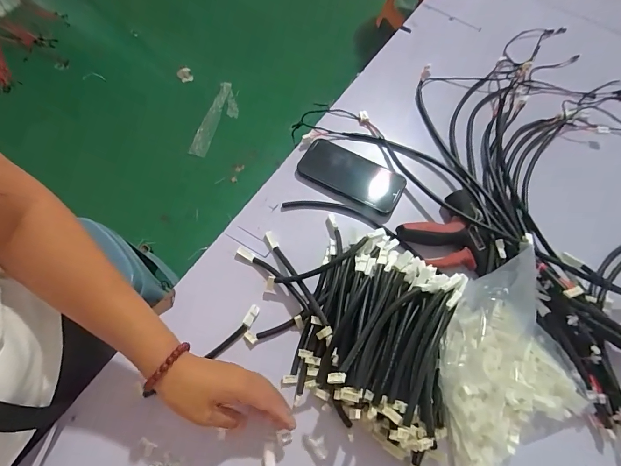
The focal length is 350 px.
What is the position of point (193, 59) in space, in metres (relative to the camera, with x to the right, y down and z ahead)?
(-0.579, -0.861, 1.747)

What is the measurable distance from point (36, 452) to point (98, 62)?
6.102 ft

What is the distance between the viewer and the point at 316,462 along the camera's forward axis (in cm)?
41.1

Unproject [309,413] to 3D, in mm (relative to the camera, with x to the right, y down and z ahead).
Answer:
(-1, 221, 430)

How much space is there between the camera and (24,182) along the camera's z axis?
317 millimetres

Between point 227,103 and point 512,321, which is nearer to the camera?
point 512,321

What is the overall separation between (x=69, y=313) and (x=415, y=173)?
49.9 cm

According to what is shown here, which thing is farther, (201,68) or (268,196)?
(201,68)

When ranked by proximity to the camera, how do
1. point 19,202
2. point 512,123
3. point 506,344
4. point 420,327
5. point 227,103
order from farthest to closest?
point 227,103, point 512,123, point 506,344, point 420,327, point 19,202

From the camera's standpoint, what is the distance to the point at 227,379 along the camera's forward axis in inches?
14.53

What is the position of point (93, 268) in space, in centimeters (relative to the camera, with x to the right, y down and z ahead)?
(-20.6, 3.4, 33.5)

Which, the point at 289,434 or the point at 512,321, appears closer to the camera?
the point at 289,434

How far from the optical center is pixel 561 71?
0.691m

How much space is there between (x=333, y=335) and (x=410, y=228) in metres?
0.200

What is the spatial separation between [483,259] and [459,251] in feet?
0.132

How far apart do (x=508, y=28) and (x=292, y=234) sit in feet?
2.168

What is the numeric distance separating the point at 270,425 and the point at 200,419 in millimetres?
100

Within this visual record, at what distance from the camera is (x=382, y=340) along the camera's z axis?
405mm

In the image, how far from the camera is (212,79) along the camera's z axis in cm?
174.8

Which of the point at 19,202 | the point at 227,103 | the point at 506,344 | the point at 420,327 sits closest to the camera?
the point at 19,202

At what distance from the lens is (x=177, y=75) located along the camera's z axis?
171.2 centimetres

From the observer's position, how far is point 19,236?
31.5cm

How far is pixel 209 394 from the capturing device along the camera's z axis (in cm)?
35.4
